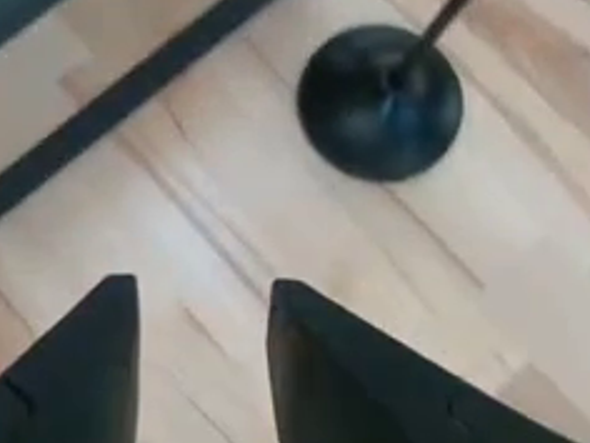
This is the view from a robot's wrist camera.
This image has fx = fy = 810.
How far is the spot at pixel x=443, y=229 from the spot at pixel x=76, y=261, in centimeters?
About 14.8cm.
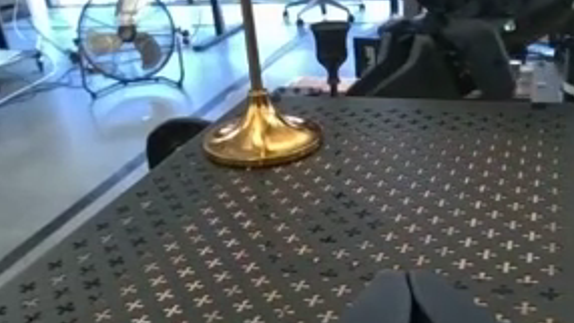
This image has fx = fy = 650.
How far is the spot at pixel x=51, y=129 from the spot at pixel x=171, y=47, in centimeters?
About 100.8cm.
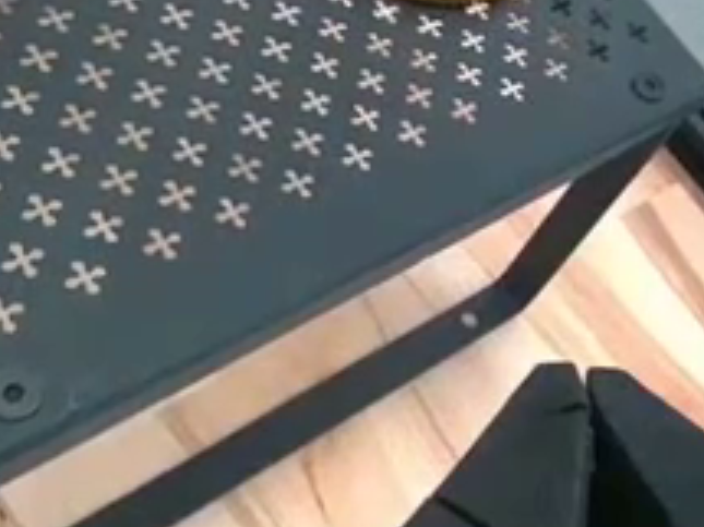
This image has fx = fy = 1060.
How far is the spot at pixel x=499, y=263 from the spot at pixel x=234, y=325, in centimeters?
About 20.8cm.
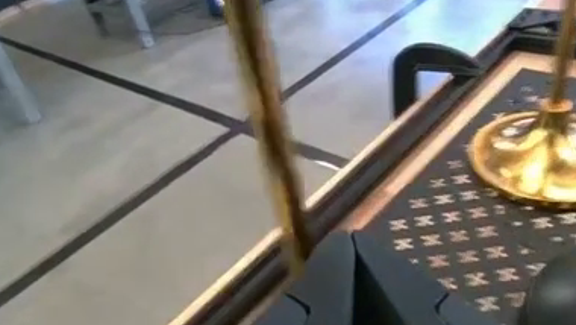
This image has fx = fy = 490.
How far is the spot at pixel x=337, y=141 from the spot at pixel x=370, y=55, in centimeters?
About 83.1cm.
